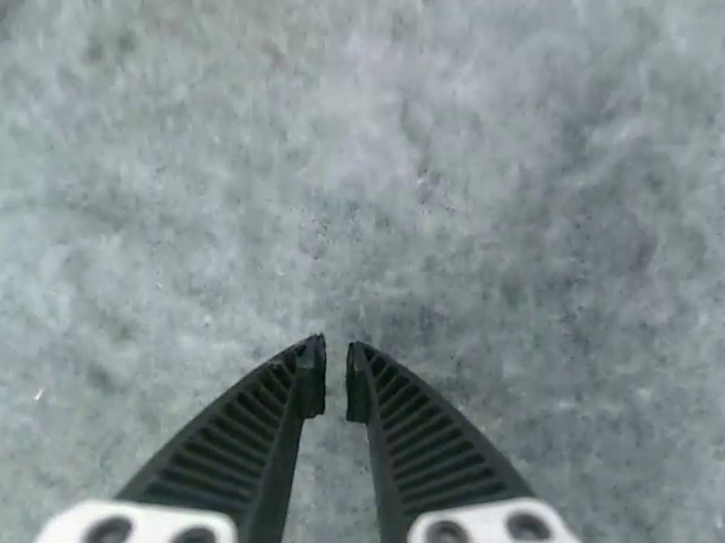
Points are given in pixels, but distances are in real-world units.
Input: What distance separates the spot at pixel (7, 32) from the spot at pixel (427, 208)?
Output: The distance is about 13.9 centimetres.
Input: How far off is the spot at pixel (346, 507) from whoever took this picture?
Output: It's roughly 13.6 centimetres from the lens.
Input: i need the depth for the spot at pixel (484, 68)
Output: That's 15.5 centimetres.
Input: Judging from the image, how far is the spot at pixel (484, 68) from the spot at pixel (459, 332)?
Output: Roughly 8.0 centimetres.
